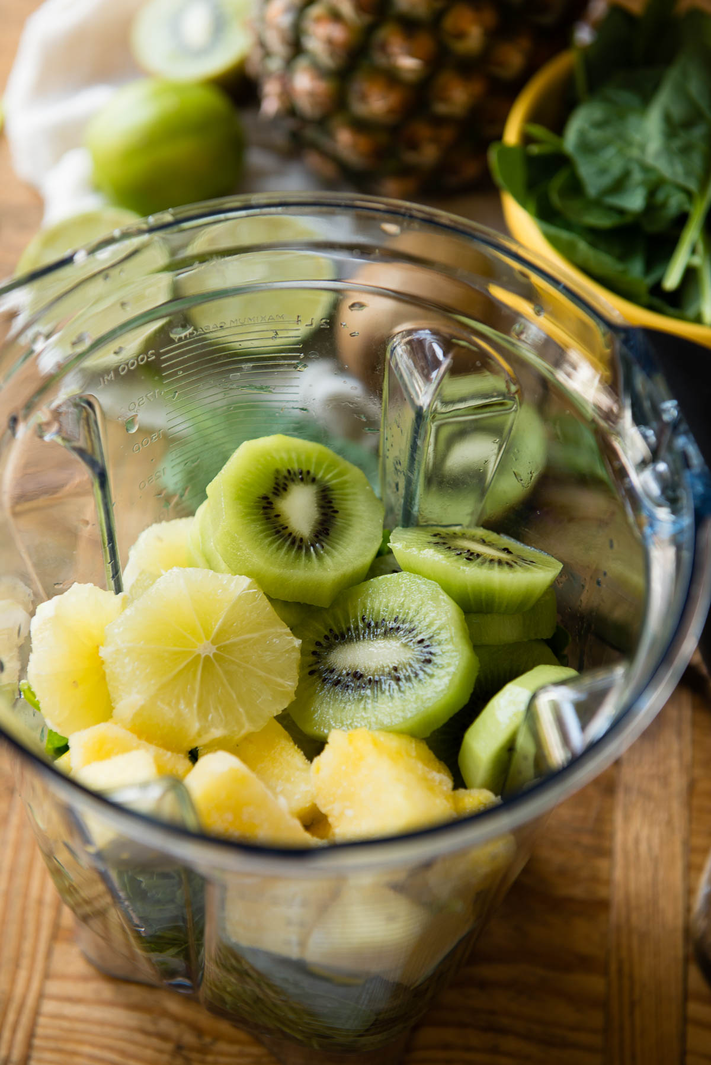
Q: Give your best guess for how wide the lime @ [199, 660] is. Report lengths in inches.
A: 1.8
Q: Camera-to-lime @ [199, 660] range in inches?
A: 13.5
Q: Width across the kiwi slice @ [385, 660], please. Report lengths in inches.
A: 1.6
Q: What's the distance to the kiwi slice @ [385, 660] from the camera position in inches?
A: 14.4
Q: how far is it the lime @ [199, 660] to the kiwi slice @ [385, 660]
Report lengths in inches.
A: 2.0
